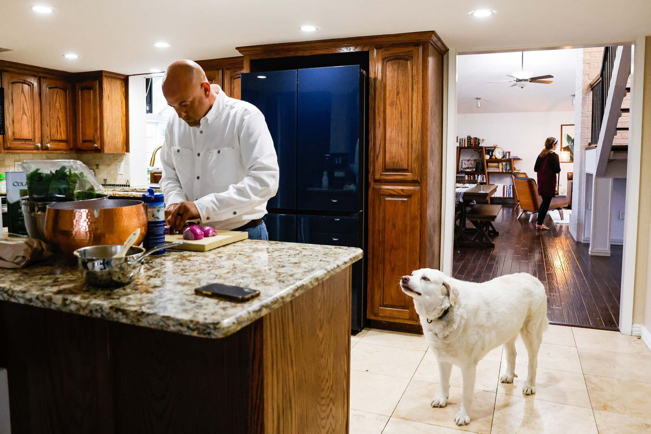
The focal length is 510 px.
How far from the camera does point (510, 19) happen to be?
3.13 meters

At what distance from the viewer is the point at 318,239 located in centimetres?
371

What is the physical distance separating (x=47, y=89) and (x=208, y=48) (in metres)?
2.09

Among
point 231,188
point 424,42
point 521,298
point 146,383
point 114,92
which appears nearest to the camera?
point 146,383

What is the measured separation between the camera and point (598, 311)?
13.5 ft

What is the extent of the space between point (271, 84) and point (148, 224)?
244cm

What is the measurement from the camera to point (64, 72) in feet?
16.9

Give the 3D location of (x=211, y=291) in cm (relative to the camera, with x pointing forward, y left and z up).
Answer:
(105, 23, -15)

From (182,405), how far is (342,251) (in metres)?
0.68

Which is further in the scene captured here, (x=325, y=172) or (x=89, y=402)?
(x=325, y=172)

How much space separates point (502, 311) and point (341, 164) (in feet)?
5.33

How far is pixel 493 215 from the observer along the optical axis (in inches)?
269

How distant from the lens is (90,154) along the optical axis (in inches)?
219

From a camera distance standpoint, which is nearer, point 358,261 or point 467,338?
point 467,338

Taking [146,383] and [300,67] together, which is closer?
[146,383]

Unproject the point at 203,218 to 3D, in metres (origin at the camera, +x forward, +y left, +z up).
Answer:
(1.94, 0.46, -0.01)

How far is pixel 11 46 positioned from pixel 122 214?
3.60m

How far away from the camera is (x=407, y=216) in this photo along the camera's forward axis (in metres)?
3.65

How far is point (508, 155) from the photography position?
494 inches

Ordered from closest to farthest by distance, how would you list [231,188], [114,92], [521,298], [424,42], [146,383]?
[146,383] → [231,188] → [521,298] → [424,42] → [114,92]

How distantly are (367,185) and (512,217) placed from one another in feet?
23.8

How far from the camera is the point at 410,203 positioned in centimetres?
364

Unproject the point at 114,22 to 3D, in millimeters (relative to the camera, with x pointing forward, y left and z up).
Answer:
(3330, 1370, 1267)
